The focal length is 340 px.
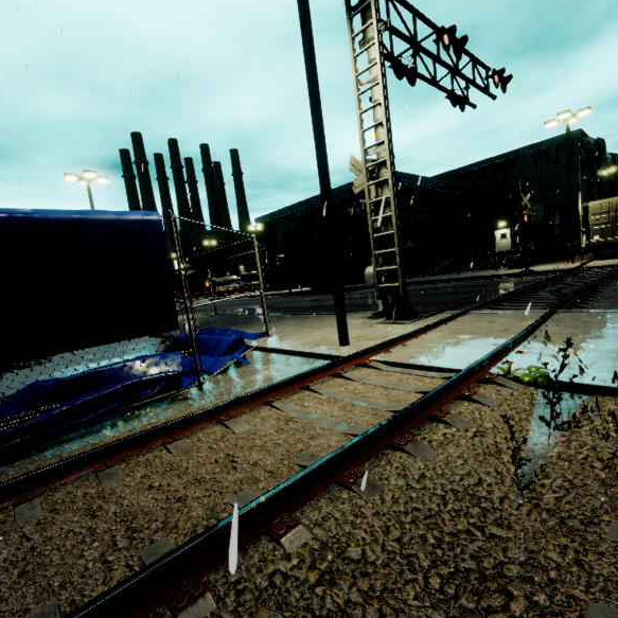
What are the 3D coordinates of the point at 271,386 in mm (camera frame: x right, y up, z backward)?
(-547, -1137, -4902)

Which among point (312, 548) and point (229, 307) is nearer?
point (312, 548)

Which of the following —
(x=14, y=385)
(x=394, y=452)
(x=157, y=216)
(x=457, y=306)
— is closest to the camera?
(x=394, y=452)

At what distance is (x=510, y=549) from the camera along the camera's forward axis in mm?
2066

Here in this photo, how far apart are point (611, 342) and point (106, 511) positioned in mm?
7168

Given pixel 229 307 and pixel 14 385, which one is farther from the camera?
pixel 229 307

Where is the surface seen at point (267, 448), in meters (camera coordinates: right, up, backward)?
(-0.44, -1.47, -3.51)

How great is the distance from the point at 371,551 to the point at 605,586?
118 cm

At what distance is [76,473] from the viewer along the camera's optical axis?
3.27 metres

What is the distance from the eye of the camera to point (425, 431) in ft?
11.4

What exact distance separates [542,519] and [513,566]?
0.49 meters

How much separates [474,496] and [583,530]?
2.12 feet

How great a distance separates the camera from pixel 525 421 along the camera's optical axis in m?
3.66

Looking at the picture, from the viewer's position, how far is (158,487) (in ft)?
9.86

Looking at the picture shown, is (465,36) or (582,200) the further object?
(582,200)

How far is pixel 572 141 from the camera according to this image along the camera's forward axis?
4634cm

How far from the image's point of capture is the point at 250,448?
3.55 metres

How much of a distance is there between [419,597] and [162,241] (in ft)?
17.9

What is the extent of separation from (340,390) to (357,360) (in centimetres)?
125

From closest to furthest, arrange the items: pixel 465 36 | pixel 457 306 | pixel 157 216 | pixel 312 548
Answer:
1. pixel 312 548
2. pixel 157 216
3. pixel 465 36
4. pixel 457 306

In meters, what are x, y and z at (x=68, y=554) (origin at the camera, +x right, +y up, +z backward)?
(-1.68, -1.72, -2.28)

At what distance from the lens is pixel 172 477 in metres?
3.14

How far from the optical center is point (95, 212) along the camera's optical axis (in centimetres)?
495
